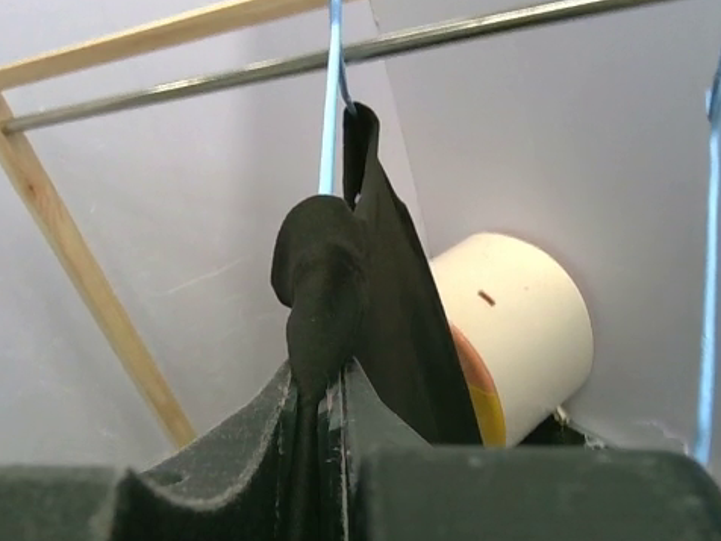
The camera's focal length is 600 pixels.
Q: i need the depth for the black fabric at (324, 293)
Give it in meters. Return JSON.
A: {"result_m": 0.14}
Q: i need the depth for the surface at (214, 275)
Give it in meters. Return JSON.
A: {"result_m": 0.69}
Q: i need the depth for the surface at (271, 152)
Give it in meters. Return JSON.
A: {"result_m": 0.69}
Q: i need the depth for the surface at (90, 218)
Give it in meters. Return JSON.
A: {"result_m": 0.59}
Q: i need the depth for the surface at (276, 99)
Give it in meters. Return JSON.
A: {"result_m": 0.68}
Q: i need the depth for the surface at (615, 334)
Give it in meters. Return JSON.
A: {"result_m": 0.68}
